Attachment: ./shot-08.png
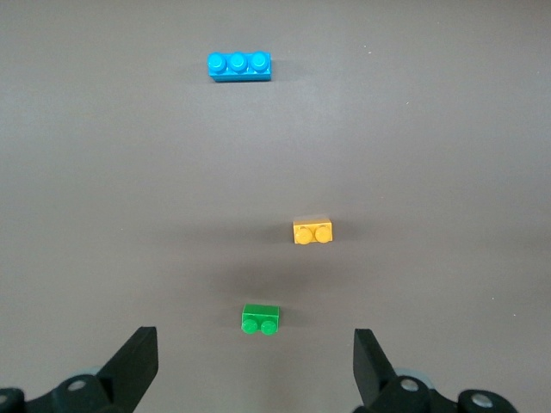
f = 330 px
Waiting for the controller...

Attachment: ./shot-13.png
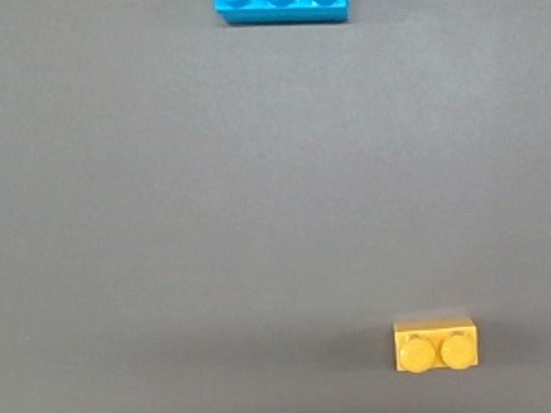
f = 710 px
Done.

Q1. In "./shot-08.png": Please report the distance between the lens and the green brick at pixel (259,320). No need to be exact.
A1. ~22in

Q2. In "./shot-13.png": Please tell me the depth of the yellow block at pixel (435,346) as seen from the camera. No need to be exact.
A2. ~21in

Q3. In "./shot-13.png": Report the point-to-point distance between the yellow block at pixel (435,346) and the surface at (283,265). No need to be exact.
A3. ~5in

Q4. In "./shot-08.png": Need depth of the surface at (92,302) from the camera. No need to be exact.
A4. ~24in

